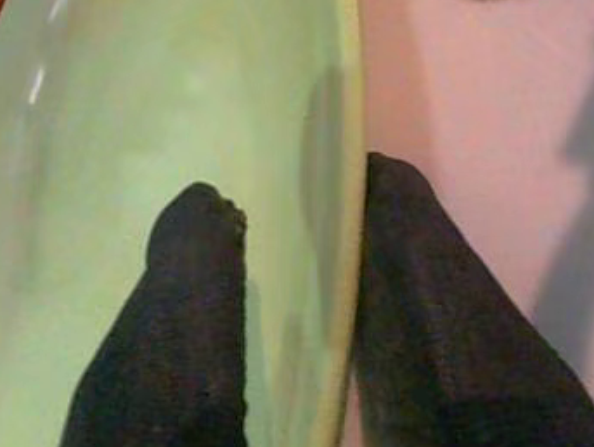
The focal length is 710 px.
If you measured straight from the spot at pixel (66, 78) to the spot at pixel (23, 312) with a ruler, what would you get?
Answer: ~0.077 metres
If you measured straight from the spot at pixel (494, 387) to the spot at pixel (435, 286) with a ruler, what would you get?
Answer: ~0.012 metres
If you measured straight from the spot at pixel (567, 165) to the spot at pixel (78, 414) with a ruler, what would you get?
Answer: ~0.068 metres
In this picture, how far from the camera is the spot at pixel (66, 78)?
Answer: ~0.213 metres
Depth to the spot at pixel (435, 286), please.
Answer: ~0.074 metres
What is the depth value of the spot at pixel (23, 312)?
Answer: ~0.222 metres
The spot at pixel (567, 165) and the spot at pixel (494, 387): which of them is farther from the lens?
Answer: the spot at pixel (567, 165)
